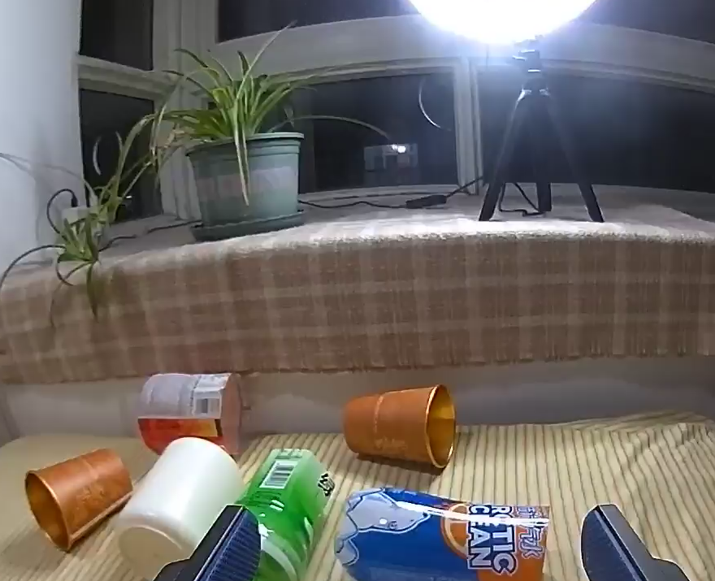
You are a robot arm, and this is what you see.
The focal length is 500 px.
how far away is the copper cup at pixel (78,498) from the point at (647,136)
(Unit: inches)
53 in
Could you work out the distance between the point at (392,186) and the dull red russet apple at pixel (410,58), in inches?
No dull red russet apple in this image
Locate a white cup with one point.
(179,500)
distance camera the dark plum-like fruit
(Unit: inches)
Not in view
